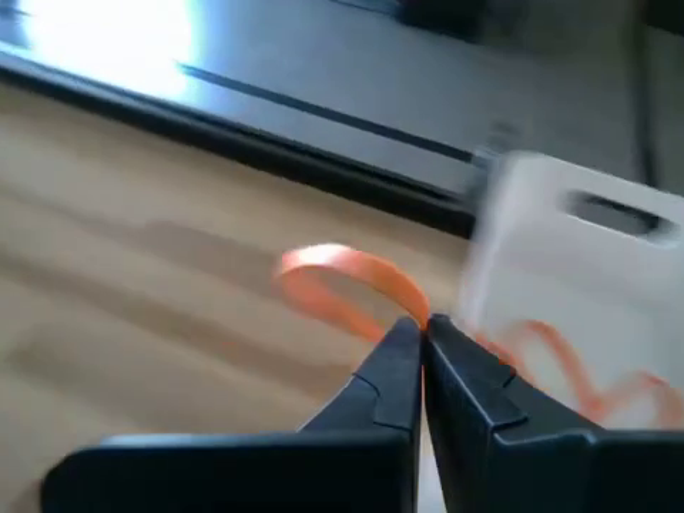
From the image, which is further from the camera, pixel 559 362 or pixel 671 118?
pixel 671 118

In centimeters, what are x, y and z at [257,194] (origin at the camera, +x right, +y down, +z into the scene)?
(-5.7, -4.3, 32.4)

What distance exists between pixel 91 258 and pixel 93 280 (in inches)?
0.64

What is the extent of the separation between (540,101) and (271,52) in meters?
1.297

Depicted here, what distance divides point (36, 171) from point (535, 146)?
1901 millimetres

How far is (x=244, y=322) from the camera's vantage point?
257 mm

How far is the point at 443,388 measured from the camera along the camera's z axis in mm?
79

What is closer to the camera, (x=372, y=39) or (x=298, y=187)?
(x=298, y=187)

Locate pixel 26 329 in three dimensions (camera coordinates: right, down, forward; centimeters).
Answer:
(-15.9, 3.7, 24.7)

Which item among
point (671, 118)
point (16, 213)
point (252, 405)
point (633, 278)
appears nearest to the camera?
point (252, 405)

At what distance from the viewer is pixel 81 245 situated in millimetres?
286

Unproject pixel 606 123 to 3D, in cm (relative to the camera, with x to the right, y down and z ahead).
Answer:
(123.5, -62.3, 204.8)

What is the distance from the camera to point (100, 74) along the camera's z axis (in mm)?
378

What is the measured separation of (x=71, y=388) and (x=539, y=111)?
2.232 m

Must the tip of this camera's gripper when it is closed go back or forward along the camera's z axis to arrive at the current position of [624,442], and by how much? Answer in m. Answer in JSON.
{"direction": "back", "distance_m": 0.075}

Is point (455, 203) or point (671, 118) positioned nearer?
point (455, 203)

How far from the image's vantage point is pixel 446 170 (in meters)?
1.706

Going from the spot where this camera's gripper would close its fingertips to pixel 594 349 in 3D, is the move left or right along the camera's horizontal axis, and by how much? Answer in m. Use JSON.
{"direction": "right", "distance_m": 0.124}

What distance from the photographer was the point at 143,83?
1.254 feet

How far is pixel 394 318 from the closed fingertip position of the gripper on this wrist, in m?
0.158

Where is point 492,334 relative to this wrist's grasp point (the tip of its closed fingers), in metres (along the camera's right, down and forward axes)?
(0.065, 0.025, 0.148)

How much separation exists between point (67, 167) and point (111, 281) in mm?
111

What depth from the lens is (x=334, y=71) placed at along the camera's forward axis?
2134mm

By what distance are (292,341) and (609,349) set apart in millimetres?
179

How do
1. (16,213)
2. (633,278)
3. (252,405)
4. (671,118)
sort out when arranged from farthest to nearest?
(671,118)
(16,213)
(633,278)
(252,405)

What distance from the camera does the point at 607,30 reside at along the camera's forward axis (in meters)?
2.746

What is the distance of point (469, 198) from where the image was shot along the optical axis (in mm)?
302
